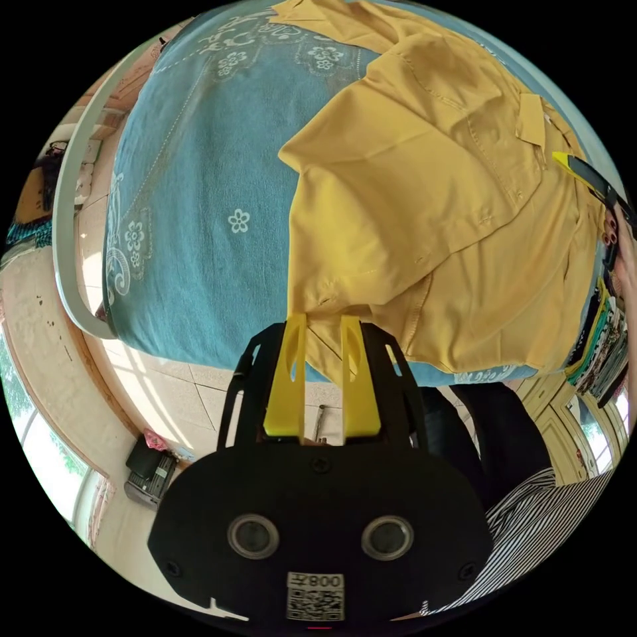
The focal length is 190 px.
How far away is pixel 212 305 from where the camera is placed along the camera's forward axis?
159mm

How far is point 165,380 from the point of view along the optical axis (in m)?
0.895

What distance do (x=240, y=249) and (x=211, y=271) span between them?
0.115ft

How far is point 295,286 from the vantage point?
141 mm

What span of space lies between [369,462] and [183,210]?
0.689 ft

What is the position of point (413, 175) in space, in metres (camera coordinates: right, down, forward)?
(0.072, -0.116, 0.106)

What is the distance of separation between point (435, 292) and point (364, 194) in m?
0.105

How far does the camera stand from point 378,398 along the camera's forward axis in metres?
0.072

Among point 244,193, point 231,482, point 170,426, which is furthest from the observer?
point 170,426

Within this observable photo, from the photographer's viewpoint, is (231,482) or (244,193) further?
(244,193)

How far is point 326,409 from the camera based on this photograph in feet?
2.926

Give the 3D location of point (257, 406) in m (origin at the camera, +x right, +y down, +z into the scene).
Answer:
(-0.025, 0.033, 0.068)

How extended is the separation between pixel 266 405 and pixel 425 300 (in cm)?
15.4

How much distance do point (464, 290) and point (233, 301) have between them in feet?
0.713

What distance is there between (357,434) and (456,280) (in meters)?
0.162

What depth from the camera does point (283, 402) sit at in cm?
7.1

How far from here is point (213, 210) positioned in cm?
12.2

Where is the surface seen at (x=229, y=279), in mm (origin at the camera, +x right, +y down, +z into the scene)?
(-79, -40, 149)

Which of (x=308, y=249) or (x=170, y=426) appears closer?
(x=308, y=249)

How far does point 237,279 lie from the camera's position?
0.489 ft

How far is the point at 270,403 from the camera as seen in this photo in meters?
0.070

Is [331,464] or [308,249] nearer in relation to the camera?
[331,464]

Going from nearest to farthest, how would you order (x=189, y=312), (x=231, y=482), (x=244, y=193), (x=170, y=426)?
(x=231, y=482) → (x=244, y=193) → (x=189, y=312) → (x=170, y=426)
